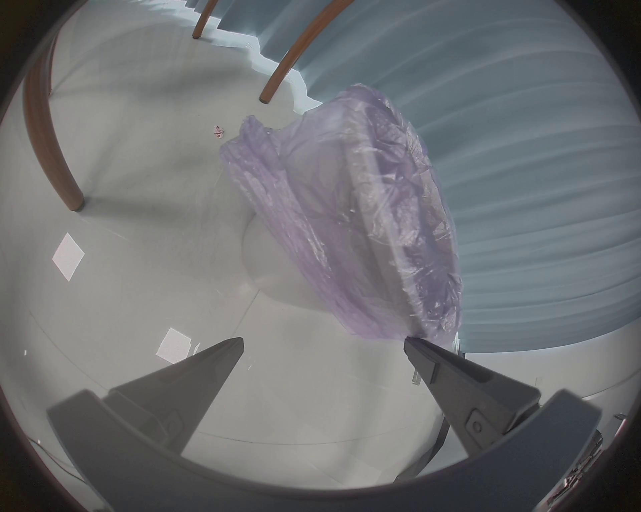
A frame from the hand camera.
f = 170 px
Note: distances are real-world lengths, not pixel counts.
A straight line from point (167, 255) to point (226, 277) would be 9.4 cm long.
The difference in camera distance, point (316, 369) minus point (226, 277), is 6.8 cm.
Of point (214, 280) and point (167, 255), the lower depth value goes to point (167, 255).
The estimated depth of point (252, 321) from the camera is 26.4 cm.
Point (243, 280) lies at roughly 26.9 cm from the camera.
